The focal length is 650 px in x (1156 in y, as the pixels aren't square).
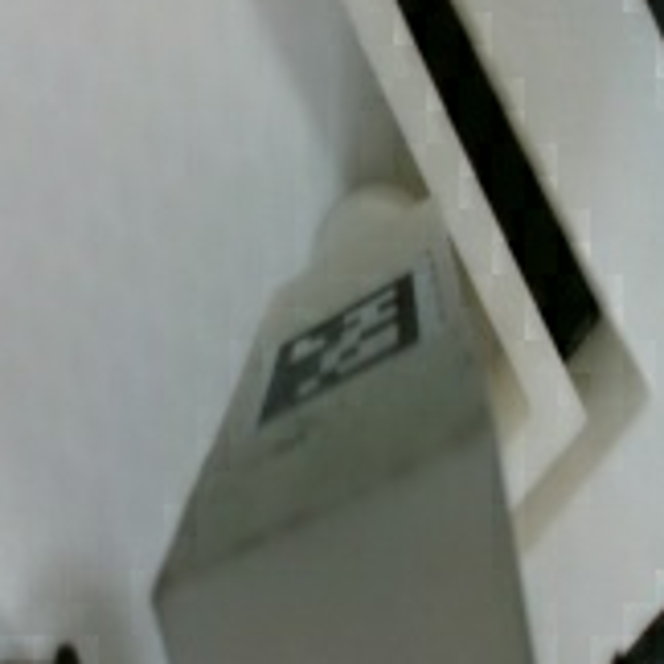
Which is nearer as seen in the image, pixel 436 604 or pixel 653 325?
pixel 436 604

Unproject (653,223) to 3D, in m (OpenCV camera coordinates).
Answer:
(0.054, -0.010, 0.112)

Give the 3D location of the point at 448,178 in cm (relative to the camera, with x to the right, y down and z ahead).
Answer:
(2.0, -1.5, 11.5)

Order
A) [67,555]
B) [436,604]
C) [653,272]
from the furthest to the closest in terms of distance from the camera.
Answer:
[67,555] → [653,272] → [436,604]

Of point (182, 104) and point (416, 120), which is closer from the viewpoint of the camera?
point (416, 120)

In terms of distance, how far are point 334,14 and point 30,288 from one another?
7.8 cm

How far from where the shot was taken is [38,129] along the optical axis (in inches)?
5.58

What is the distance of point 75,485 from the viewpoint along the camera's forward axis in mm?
154

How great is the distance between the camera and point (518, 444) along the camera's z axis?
0.120 metres

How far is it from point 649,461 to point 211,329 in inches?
3.50

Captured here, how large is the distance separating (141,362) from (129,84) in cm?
3.5

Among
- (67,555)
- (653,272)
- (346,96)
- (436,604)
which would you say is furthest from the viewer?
(67,555)

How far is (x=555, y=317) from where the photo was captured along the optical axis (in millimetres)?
127

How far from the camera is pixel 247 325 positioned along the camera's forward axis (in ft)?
0.473

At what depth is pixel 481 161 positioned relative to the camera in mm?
125

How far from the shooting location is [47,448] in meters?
0.153

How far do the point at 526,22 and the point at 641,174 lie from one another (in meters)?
0.024

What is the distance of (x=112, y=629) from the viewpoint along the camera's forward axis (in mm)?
158

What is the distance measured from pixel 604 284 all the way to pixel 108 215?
0.333ft

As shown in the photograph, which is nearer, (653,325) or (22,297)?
(653,325)

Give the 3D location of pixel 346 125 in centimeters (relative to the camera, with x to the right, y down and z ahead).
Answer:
(0.3, -2.4, 13.6)

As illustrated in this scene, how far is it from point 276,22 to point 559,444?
0.072 meters

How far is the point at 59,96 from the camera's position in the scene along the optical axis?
140 mm
